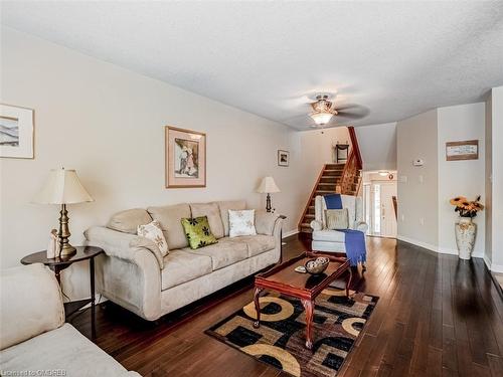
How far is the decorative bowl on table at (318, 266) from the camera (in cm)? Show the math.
Endpoints: (304, 268), (329, 261)
True span ≈ 22.9 cm
Apparent span = √((329 - 304)² + (268 - 261)²) = 26 px
Focal length ≈ 270 px
Distance from the camera = focal length · true span / apparent span = 270 · 22.9 / 26 = 237.8 cm
